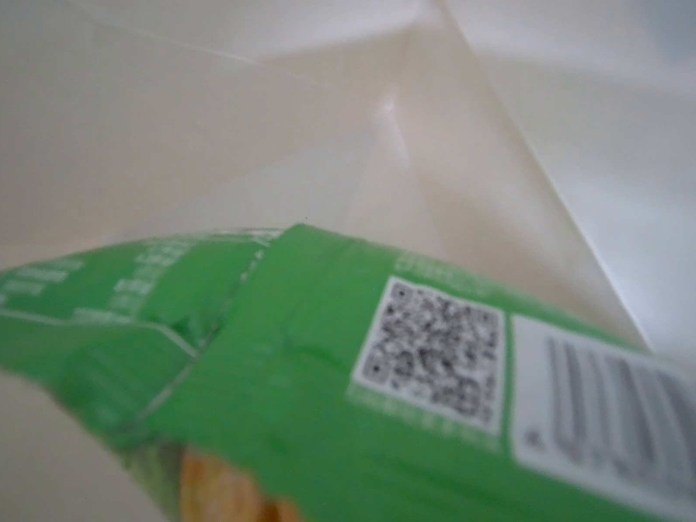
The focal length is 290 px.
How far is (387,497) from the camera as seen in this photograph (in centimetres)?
5.4

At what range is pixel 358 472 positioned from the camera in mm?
56

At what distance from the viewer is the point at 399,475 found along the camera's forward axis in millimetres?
55

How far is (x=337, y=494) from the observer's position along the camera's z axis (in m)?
0.055

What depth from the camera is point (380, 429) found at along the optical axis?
59 millimetres
